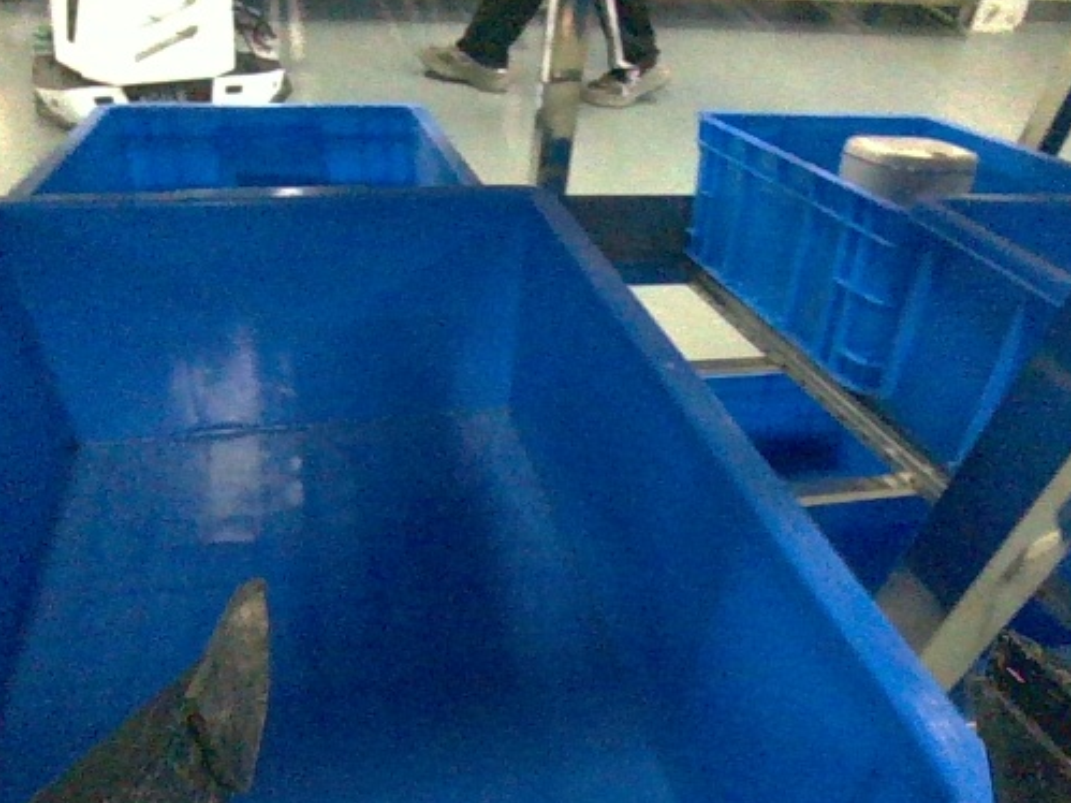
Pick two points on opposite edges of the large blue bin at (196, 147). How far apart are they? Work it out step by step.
Physical size ≈ 33.2 cm
Endpoints: (56, 150), (448, 144)
Apparent size = sqrt((448 - 56)^2 + (150 - 144)^2) = 392 px
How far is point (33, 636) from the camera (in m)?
0.46
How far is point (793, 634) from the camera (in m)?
0.30
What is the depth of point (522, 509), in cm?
57.2
